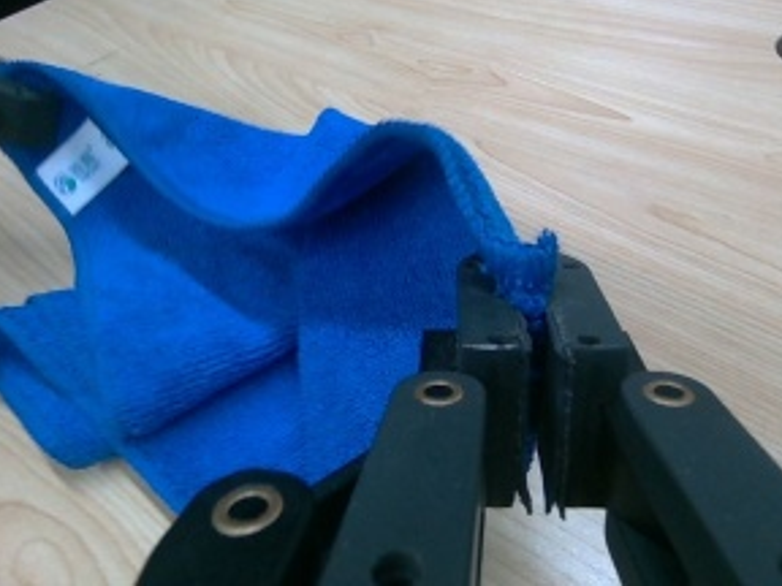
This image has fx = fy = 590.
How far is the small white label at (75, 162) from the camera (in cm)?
22.0
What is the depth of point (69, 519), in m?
0.181
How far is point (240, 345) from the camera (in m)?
0.201
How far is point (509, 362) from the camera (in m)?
0.080
